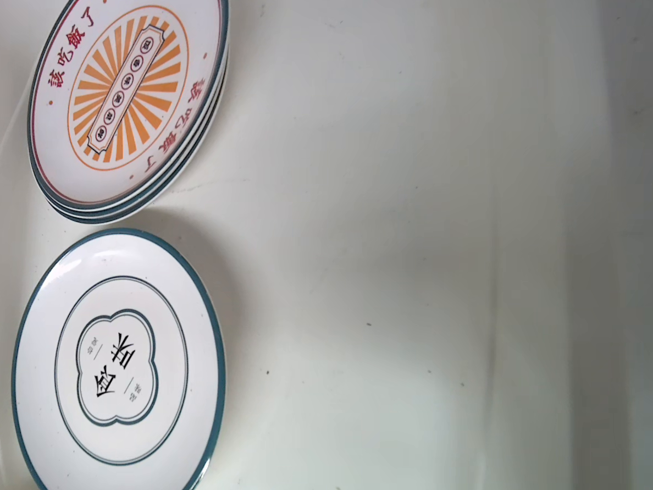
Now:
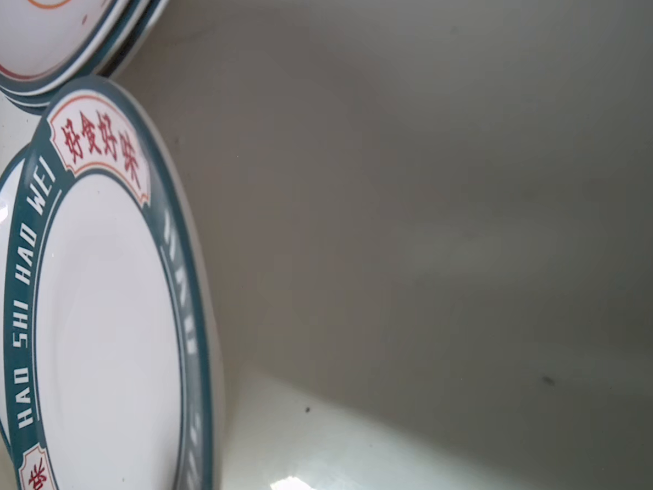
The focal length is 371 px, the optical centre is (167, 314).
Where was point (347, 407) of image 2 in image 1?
[290, 359]
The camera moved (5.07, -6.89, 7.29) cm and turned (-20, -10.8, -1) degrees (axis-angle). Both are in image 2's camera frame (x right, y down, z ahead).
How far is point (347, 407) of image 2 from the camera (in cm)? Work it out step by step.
Match in image 1: (290, 359)
Lens distortion: small
Corrected for the turn = (290, 359) rotated by (20, 10.8, 1) degrees = (378, 229)
Disparity in y = 229 - 407 = -178 px
Pixels from centre = 229 - 314 = -85 px
Depth = (focal length * move down - pixels from centre * move ahead) / disparity = (371 * (-6.89) - (-85) * 7.29) / (-178) = (-2556.19 - (-619.65)) / (-178) = -1936.54 / (-178) = 10.9 cm
